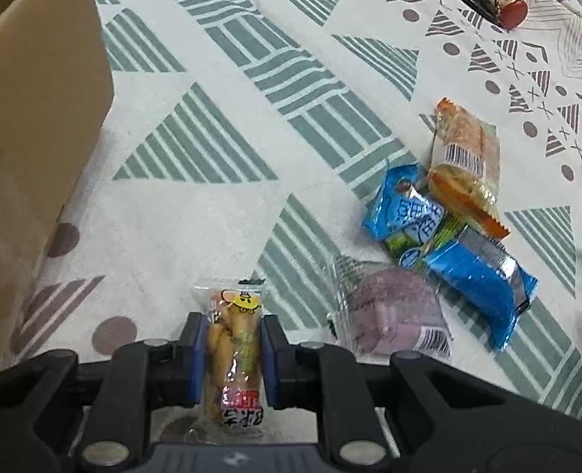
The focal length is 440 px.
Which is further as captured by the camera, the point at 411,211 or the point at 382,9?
the point at 382,9

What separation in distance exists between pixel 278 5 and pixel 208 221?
0.18 metres

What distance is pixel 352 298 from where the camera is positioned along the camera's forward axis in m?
0.17

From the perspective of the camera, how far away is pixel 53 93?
0.11 metres

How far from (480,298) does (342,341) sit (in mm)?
73

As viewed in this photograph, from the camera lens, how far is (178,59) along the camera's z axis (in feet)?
0.75

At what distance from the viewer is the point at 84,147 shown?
0.478 feet

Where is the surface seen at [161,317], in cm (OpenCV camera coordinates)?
(-4.8, 3.1, 15.7)

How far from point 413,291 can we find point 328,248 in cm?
4.5

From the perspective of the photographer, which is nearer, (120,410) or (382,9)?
(120,410)

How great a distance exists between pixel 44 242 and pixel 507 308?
195mm

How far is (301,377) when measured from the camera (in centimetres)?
10.2

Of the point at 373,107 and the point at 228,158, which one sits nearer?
the point at 228,158

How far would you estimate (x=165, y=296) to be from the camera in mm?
161

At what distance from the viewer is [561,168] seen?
0.967 ft

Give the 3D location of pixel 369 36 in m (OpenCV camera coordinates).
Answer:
(0.060, -0.143, 0.292)

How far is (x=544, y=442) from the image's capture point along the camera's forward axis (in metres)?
0.06

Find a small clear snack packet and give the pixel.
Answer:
[234, 346]

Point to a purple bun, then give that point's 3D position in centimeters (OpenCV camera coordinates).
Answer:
[394,317], at (3.9, 3.0, 16.1)

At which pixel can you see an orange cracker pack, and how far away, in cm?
(464, 163), 20.2 cm
